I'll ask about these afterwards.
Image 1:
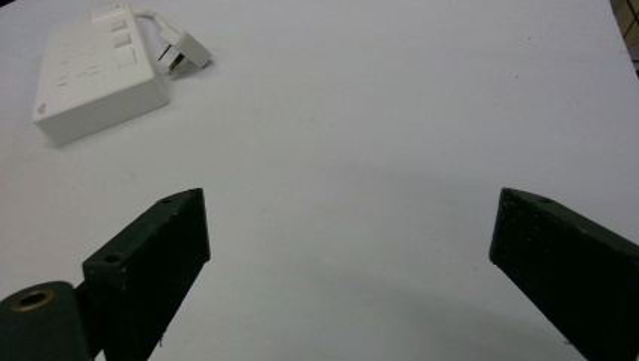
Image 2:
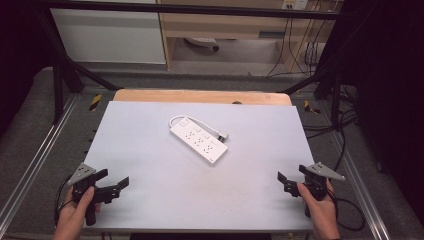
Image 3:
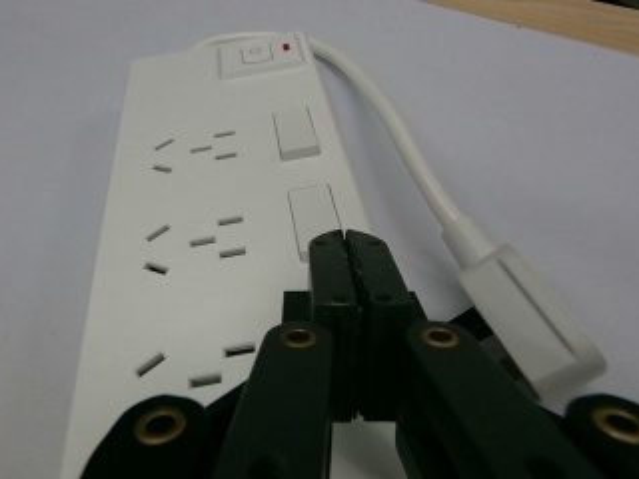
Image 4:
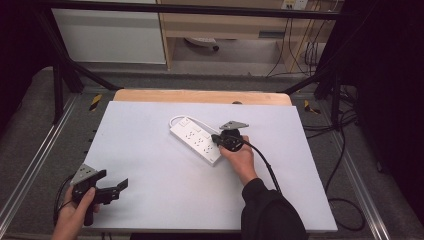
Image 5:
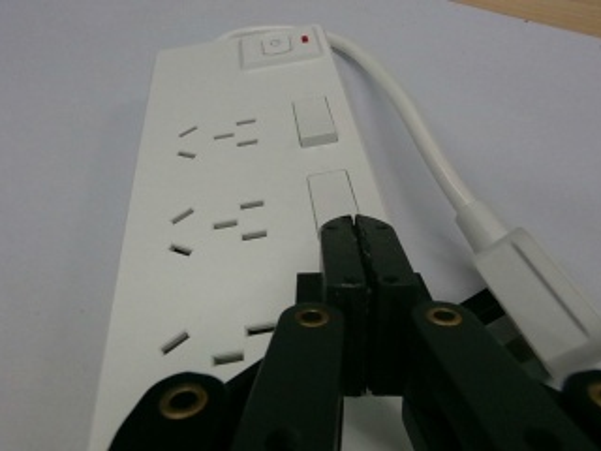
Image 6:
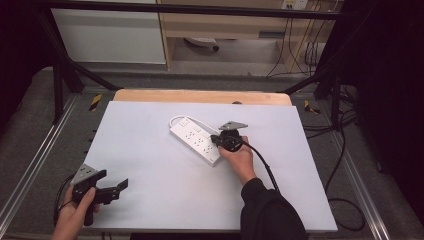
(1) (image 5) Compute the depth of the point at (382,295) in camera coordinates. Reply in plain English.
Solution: Maybe 7.4cm.
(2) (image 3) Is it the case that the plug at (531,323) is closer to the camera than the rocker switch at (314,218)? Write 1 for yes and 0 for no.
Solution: 1
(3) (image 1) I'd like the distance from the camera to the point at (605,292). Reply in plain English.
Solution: I'd estimate 6.3cm.
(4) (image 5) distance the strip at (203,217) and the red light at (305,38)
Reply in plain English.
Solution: Approximately 10.8cm.
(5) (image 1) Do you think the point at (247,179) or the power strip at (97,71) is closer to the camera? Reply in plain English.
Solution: The point at (247,179) is closest.
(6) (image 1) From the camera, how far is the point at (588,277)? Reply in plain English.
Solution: I'd estimate 6.6cm.
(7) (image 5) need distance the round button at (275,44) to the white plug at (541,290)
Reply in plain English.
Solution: I'd say 15.6cm.
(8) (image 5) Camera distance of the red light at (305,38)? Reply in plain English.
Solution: About 19.2cm from the camera.
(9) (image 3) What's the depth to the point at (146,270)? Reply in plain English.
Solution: It's roughly 12.7cm from the lens.
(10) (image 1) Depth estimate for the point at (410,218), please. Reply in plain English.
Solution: Around 15.6cm.
